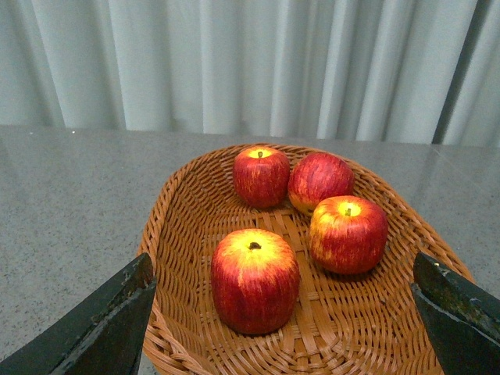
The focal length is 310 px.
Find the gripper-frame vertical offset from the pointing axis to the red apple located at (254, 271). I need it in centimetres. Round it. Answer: 8 down
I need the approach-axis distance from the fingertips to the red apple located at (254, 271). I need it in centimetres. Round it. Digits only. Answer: 8
